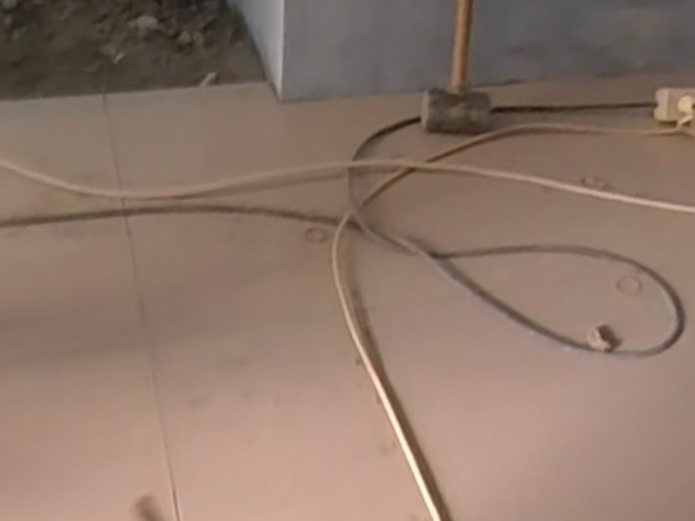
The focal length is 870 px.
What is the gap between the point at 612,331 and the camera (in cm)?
106.5

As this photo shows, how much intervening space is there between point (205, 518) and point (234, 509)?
0.029 m

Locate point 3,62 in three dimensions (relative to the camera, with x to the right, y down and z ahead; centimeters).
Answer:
(-62.4, -36.1, 158.3)

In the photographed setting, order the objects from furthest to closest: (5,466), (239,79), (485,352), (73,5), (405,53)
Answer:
(73,5)
(239,79)
(405,53)
(485,352)
(5,466)

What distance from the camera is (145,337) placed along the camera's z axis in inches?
40.08

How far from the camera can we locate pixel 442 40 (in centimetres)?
142.7

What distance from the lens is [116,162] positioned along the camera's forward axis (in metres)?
1.281

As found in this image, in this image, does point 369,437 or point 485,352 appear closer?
point 369,437

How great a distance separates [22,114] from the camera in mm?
1350

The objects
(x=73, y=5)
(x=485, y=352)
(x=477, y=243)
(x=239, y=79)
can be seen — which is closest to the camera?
(x=485, y=352)

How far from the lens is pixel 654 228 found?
124.3 centimetres

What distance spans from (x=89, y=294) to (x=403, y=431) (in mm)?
421

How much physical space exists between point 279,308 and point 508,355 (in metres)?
0.280

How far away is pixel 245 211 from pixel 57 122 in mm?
359

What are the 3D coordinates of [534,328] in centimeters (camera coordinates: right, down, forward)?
(22.8, 8.3, 106.3)

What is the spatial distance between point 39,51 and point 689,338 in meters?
1.244

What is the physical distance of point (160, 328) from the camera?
1029 mm

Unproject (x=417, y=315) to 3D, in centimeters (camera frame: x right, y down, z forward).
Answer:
(8.6, 6.8, 106.7)

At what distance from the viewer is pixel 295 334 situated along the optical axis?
102.2cm

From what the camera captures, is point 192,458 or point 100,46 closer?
point 192,458

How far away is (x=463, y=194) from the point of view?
4.105 feet

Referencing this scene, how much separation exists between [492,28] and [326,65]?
0.286m
